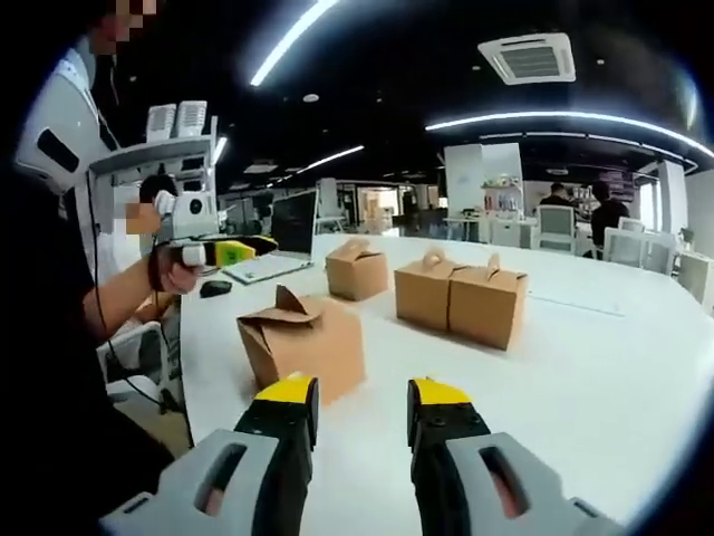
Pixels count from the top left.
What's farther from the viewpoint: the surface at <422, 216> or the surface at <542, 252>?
The surface at <422, 216>.

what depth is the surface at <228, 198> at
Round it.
5.0 metres.

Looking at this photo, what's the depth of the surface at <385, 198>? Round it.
5.1 metres.

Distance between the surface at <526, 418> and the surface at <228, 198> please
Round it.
6.3 metres.

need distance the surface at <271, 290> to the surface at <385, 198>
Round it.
4.9 metres.

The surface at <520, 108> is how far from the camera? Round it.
2.4 metres.

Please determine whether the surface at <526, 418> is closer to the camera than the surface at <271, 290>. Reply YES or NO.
YES.

